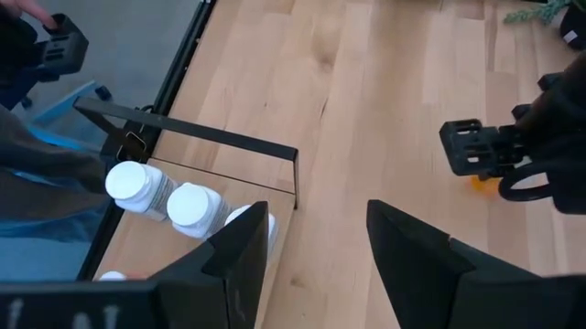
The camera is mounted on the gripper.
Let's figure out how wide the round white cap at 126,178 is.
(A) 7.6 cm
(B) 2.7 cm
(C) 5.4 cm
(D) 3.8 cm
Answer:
(D)
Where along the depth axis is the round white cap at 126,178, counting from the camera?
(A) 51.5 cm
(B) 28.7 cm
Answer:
(B)
